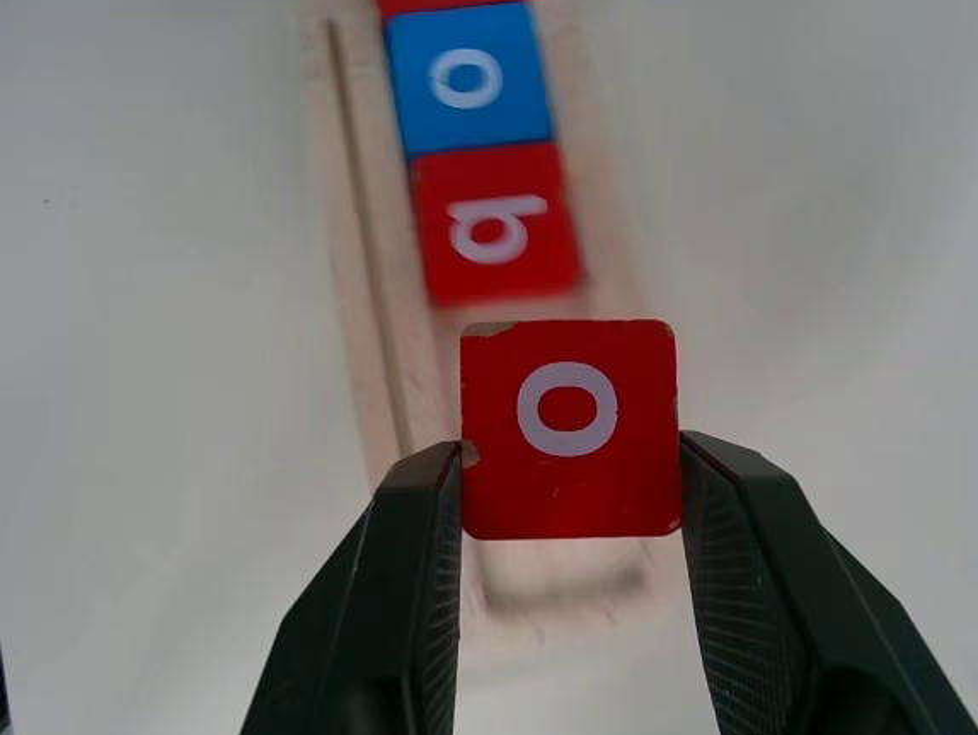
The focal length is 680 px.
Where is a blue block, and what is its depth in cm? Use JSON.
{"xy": [467, 63], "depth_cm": 14.0}
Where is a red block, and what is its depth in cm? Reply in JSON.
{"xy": [569, 403], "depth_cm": 9.8}
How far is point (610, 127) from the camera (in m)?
0.145
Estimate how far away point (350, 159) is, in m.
0.141
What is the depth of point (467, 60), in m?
0.141
